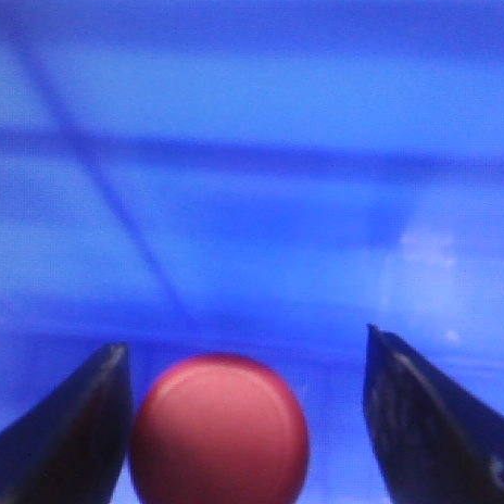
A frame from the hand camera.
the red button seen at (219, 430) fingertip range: 0.5 inches
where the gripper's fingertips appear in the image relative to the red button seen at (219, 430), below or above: above
